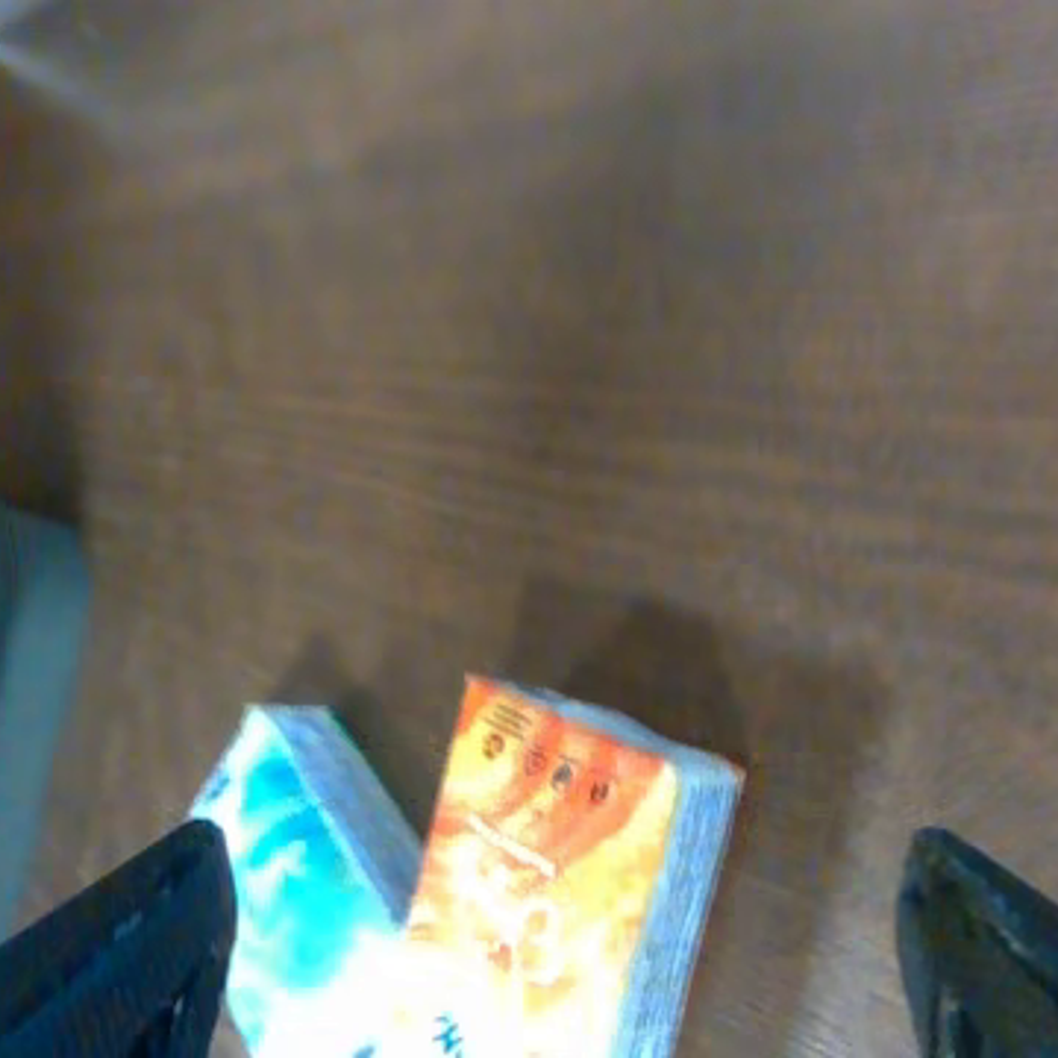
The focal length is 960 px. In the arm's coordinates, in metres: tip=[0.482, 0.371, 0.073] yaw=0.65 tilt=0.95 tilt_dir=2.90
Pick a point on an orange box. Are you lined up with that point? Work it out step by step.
Orange box: at (556, 865)
Going straight down, the gripper lands at: (885, 841)
Offset right in the picture ≈ -0.044 m
Offset up in the picture ≈ -0.005 m
Picture right, in the arm's axes = (cos(yaw), sin(yaw)) = (cos(0.65), sin(0.65)) = (0.796, 0.605)
Picture up, in the arm's axes = (-sin(yaw), cos(yaw)) = (-0.605, 0.796)
Move = offset right × picture right + offset up × picture up = -0.044 × (0.796, 0.605) + (-0.005) × (-0.605, 0.796) = (-0.032, -0.031) m
Target = tip + move = (0.482, 0.371) + (-0.032, -0.031) = (0.450, 0.340) m
Length of the move = √((-0.032)² + (-0.031)²) = 0.045 m
Lined up (within 0.02 m)? 0.045 ≥ 0.02, so no
